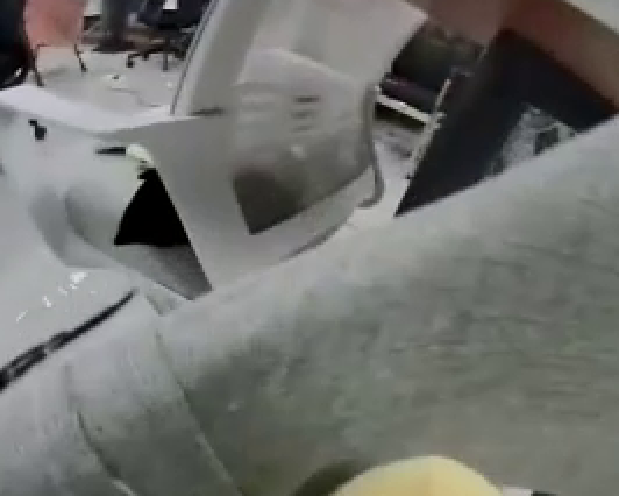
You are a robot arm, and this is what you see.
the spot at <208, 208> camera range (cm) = 41.9
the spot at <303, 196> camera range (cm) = 52.1
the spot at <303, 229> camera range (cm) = 51.0
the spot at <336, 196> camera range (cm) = 58.3
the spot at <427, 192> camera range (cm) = 35.5
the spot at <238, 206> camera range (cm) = 43.8
